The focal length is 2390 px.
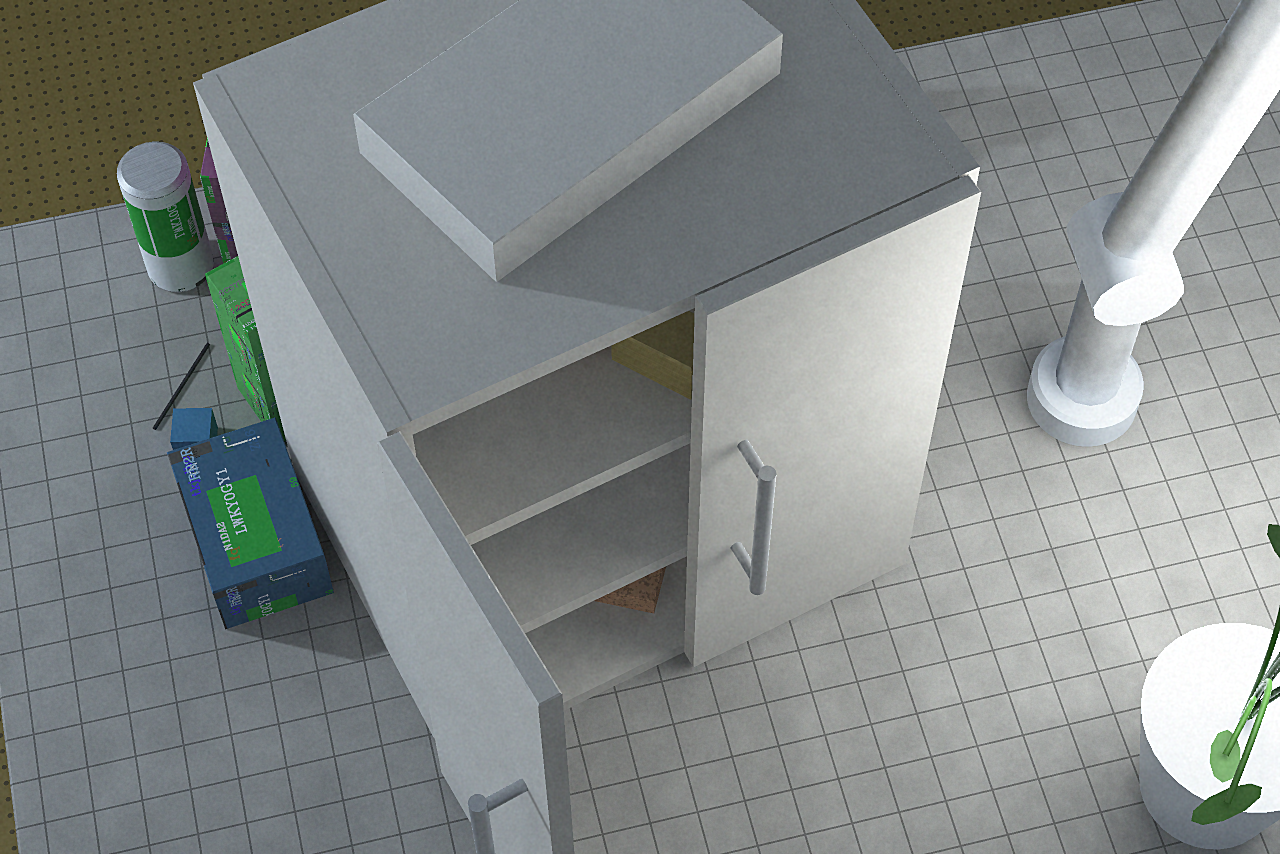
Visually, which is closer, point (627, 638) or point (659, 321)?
point (659, 321)

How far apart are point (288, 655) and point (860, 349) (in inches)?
20.73

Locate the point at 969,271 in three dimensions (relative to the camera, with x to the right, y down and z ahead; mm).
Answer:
(262, -124, 1901)

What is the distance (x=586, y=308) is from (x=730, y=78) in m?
0.16

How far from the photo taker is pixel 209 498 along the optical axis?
1729mm

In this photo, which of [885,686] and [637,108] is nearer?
[637,108]

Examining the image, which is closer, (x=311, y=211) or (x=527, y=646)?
(x=527, y=646)

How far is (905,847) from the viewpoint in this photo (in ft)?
5.44

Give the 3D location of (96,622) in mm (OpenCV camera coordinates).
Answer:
(-397, 143, 1747)

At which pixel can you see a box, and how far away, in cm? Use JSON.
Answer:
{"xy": [559, 113], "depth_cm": 134.5}

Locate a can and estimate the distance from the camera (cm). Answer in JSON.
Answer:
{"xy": [165, 216], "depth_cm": 180.1}

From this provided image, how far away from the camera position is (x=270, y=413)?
178.1 centimetres

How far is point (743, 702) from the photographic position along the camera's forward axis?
1714mm

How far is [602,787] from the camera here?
1681 mm

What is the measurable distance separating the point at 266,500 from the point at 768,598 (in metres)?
0.37

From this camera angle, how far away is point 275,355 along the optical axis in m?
1.60

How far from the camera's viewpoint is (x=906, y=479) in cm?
164.2

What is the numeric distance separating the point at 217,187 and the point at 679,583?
44.8 centimetres

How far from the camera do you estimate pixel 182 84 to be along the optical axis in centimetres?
315.4
